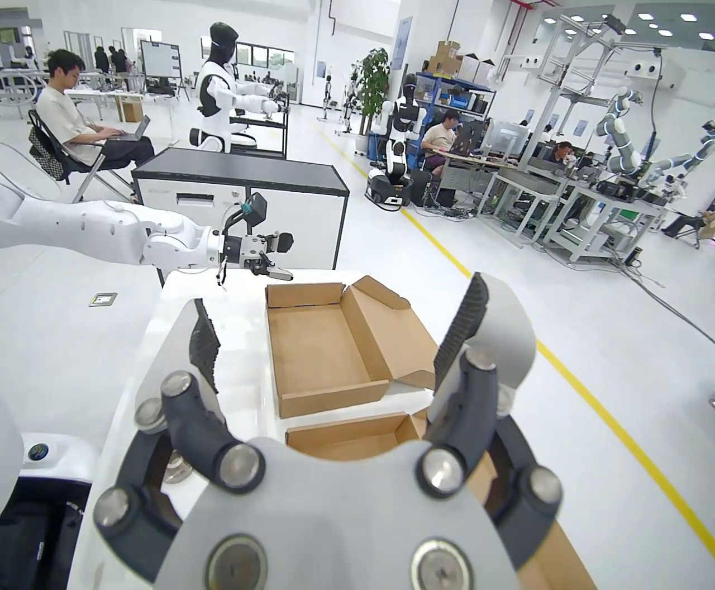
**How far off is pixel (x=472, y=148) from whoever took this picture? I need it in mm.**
3742 mm

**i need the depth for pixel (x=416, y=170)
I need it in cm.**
371.5 cm

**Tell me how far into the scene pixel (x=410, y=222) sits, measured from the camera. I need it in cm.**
327.4 cm

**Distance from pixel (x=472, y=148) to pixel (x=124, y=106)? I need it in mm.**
5442 mm

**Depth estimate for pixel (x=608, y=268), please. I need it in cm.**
338.6 cm

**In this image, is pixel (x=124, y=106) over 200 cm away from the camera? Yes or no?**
Yes

